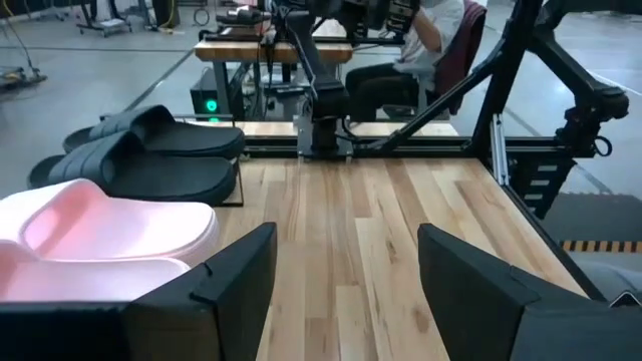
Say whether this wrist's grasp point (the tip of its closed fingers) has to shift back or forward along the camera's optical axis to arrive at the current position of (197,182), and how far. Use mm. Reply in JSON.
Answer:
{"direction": "forward", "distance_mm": 256}

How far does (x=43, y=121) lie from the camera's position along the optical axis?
262.6cm

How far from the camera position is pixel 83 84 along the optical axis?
328.8 cm

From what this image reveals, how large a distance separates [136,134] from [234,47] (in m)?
1.32

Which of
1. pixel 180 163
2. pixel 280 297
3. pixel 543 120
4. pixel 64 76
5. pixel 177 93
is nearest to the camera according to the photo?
pixel 180 163

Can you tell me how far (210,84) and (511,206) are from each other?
6.798 feet

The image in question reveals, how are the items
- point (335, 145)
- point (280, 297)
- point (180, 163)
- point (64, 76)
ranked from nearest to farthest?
point (180, 163)
point (280, 297)
point (335, 145)
point (64, 76)

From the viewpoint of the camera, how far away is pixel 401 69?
203.1cm

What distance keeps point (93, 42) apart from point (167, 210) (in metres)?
5.52

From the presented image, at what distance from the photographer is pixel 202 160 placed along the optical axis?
1.310 ft

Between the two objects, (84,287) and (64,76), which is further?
(64,76)

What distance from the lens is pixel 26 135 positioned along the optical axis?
244.2 cm

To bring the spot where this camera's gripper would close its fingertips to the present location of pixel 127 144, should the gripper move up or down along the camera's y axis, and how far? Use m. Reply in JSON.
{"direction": "up", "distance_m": 0.066}

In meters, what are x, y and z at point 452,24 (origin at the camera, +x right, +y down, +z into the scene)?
(0.715, -0.875, 1.778)

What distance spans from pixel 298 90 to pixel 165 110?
7.530 feet

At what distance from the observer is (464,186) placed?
68.0 centimetres

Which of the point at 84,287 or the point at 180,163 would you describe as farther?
the point at 180,163

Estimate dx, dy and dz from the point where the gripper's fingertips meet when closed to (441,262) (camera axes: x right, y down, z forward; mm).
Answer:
(22, 2, -23)

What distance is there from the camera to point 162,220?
316mm

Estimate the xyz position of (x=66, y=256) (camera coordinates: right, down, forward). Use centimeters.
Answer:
(-24.1, 6.9, 30.2)

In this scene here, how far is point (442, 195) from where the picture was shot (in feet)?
2.14

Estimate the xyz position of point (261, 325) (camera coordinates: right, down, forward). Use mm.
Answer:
(-17, 39, 88)

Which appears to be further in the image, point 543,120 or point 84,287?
point 543,120

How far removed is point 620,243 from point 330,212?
1.97m

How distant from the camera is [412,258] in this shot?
0.52m

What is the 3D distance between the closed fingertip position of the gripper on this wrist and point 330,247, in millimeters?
431

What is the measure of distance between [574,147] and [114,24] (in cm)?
599.2
